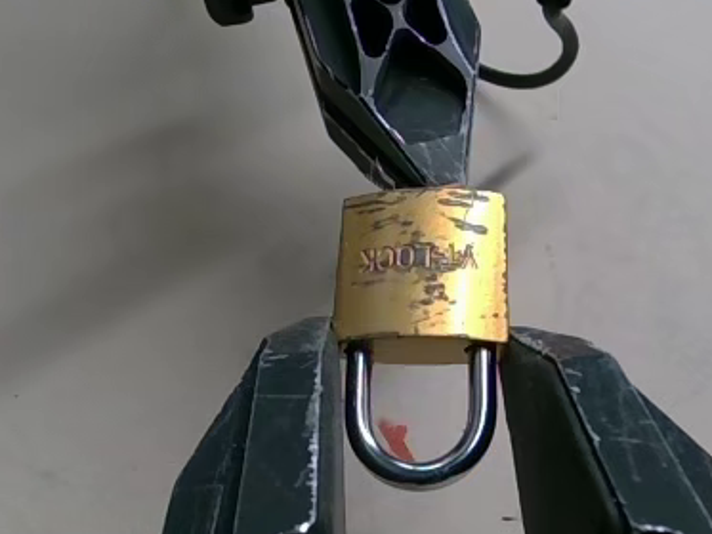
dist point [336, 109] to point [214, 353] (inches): 3.3
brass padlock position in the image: [422, 267]
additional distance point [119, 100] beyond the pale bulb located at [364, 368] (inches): No pale bulb visible.
